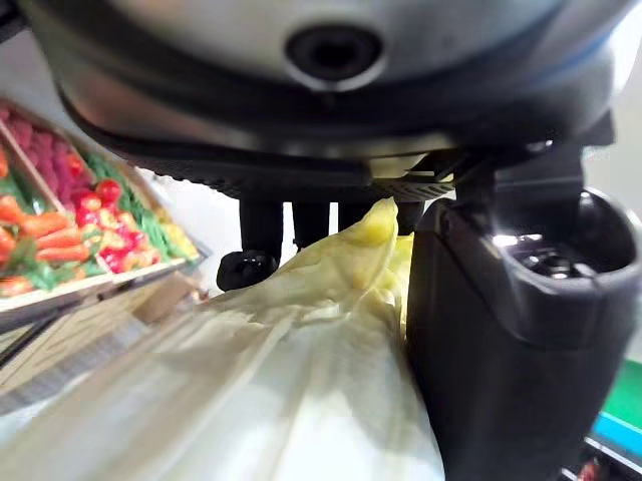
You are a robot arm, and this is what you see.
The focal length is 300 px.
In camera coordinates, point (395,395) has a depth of 6.9 cm.
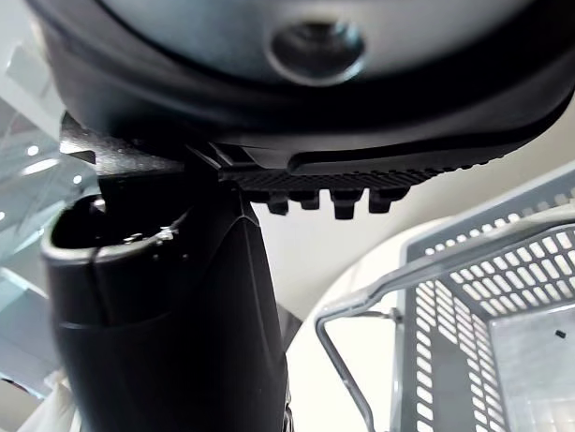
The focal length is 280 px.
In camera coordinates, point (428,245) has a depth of 32.5 cm.
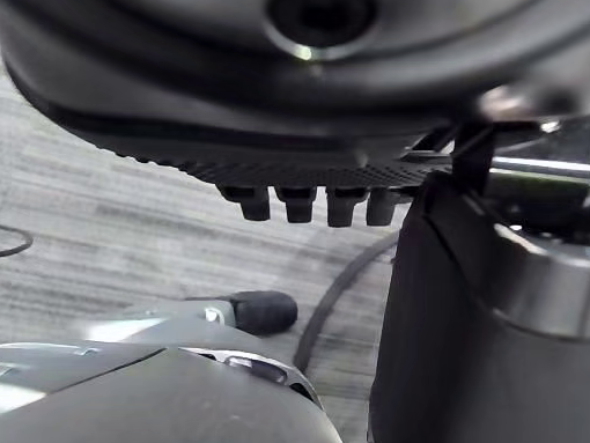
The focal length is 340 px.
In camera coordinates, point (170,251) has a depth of 55.7 cm.
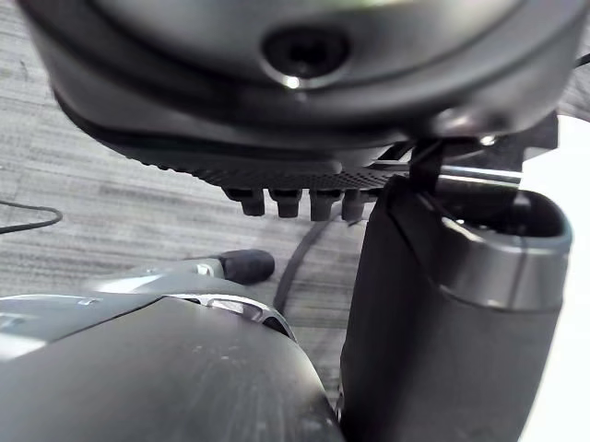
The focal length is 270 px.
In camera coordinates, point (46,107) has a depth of 47.9 cm.
